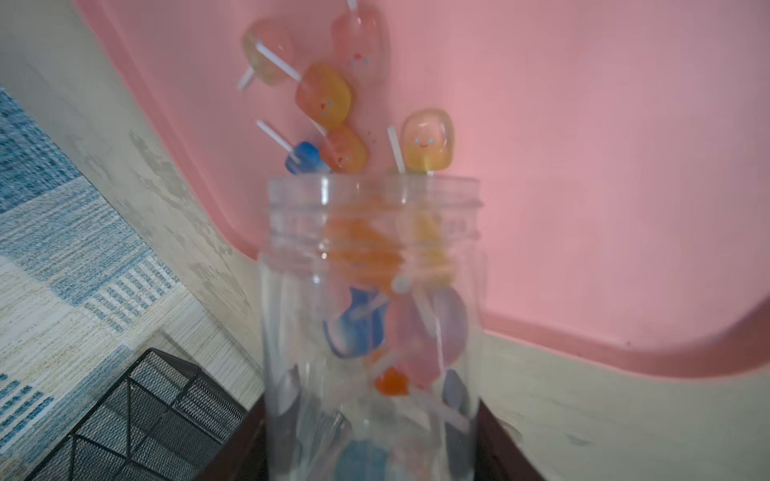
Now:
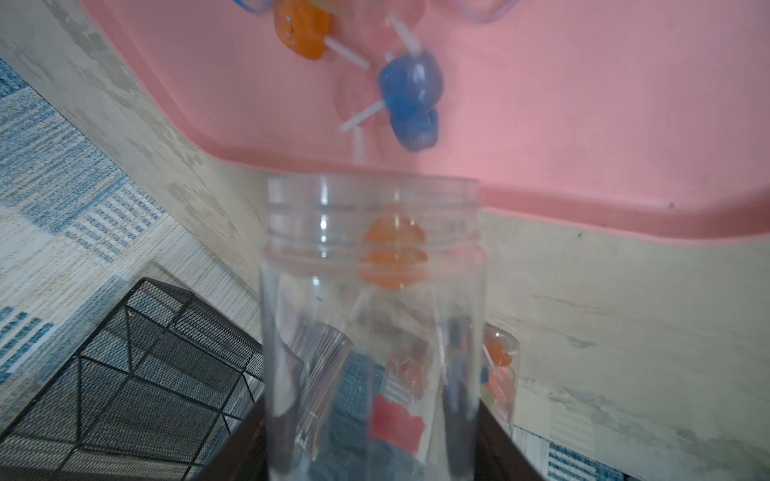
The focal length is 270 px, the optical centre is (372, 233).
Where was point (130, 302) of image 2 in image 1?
[133, 374]
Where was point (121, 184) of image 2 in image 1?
[143, 256]
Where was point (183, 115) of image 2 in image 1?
[228, 224]
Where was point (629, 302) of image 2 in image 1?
[614, 409]
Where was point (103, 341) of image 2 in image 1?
[102, 418]
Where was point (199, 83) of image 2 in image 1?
[249, 207]
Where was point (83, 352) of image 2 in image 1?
[79, 431]
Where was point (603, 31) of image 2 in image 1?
[559, 237]
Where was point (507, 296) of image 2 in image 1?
[508, 392]
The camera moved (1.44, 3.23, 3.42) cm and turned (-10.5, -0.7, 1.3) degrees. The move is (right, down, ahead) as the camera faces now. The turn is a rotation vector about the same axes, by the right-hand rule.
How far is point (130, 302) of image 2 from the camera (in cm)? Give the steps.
Same point in image 1: (133, 374)
Lens distortion: small, but non-square pixels can throw off triangulation
Depth by eye ≈ 40.6 cm
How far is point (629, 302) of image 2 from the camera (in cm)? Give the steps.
Same point in image 1: (614, 409)
Lens distortion: small, but non-square pixels can throw off triangulation
Depth by eye ≈ 14.8 cm
